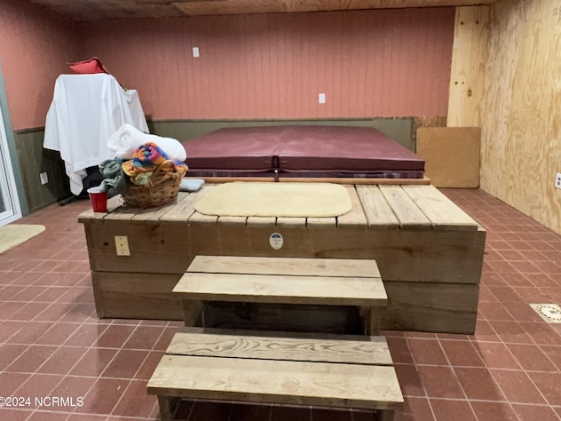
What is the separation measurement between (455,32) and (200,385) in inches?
180

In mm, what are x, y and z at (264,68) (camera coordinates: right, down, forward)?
(-188, -1623, 4714)

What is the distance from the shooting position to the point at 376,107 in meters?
4.68

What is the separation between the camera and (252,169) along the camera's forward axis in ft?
8.73

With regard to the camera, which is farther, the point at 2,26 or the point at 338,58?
the point at 338,58

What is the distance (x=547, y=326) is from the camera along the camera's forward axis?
1.94m

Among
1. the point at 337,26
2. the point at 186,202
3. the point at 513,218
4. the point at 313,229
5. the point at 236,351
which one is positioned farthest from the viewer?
the point at 337,26

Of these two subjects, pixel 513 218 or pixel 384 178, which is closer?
pixel 384 178

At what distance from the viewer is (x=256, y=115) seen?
15.9ft

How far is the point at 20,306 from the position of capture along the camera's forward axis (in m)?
2.20

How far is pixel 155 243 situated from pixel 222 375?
87cm

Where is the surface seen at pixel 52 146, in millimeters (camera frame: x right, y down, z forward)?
(-2242, -634, 4046)

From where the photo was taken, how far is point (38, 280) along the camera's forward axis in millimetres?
2503

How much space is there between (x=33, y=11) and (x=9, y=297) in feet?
10.2

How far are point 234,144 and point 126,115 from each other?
5.83 feet

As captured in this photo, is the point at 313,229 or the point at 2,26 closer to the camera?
the point at 313,229

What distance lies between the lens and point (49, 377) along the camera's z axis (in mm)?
1646

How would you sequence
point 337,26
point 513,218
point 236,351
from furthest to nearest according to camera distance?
point 337,26
point 513,218
point 236,351

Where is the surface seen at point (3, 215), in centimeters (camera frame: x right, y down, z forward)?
(-249, 4, 370)

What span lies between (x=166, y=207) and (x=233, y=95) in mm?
3054

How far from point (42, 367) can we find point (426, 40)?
179 inches

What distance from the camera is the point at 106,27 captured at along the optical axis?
4.77m

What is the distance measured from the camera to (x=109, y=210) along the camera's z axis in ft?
6.66
